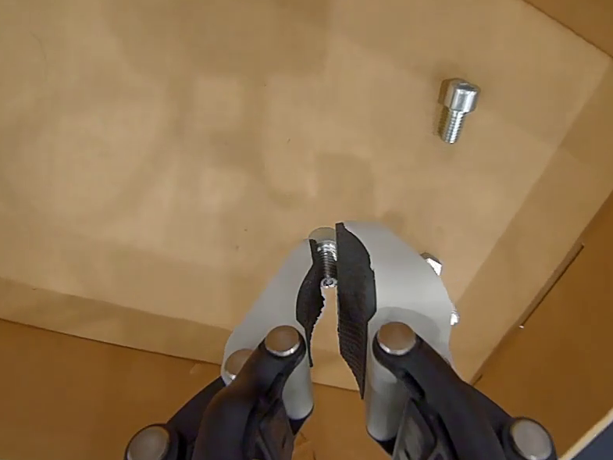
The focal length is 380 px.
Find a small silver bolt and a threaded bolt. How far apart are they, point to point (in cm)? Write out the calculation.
Small silver bolt: at (460, 94), depth ≈ 13.3 cm
Threaded bolt: at (325, 237), depth ≈ 12.9 cm
Offset across the image ≈ 7.1 cm
Depth offset = 13.3 − 12.9 = 0.4 cm
Distance = √(offset across the image² + depth offset²) = √(7.1² + 0.4²) = 7.1 cm
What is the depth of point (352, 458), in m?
0.181
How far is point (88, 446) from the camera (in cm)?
14.1
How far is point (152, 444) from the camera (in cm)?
6.9
